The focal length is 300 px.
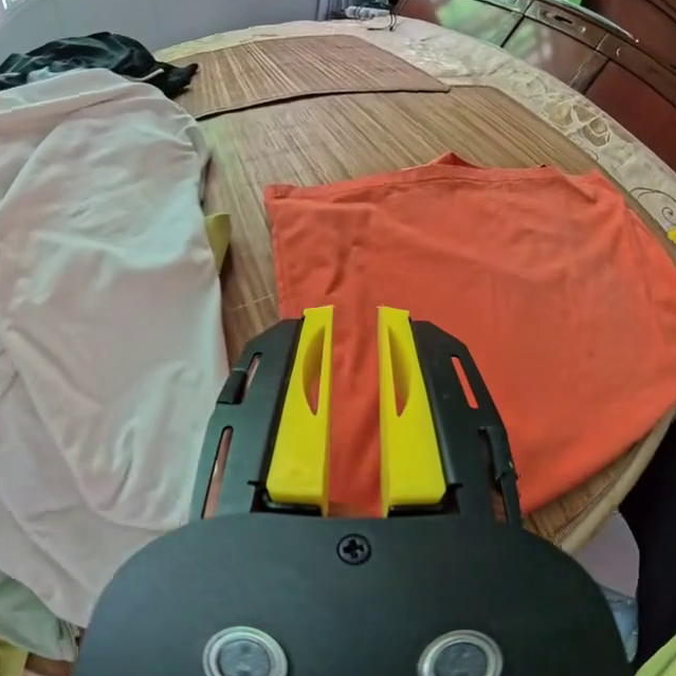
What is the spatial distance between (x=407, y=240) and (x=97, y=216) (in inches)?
11.36

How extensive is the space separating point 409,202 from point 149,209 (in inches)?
10.82

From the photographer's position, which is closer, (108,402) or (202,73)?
(108,402)

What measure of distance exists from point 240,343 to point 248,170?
246 mm

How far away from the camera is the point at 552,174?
365 millimetres

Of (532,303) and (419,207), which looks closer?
(532,303)

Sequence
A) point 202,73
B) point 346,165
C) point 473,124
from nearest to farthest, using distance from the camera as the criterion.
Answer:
point 346,165, point 473,124, point 202,73

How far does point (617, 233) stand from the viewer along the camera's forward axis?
313 mm

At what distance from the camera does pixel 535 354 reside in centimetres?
23.0

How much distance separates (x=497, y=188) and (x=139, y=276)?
0.423 m

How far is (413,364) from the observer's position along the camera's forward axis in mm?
95

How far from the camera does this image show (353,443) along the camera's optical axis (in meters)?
0.208

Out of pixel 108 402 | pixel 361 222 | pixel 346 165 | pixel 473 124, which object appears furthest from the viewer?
pixel 473 124

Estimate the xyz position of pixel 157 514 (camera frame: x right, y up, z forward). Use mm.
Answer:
(-126, -124, 167)

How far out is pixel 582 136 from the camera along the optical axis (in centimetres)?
45.5

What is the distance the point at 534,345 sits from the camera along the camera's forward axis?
0.233m

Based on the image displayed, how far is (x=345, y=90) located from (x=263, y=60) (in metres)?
0.336

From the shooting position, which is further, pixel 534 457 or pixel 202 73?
pixel 202 73

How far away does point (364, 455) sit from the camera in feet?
0.670

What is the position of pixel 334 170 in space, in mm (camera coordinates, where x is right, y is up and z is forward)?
(-6, 215, 350)

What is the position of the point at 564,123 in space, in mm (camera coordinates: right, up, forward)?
(554, 519, 478)

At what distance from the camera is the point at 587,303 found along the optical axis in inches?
9.97

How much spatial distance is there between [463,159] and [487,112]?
0.265 m
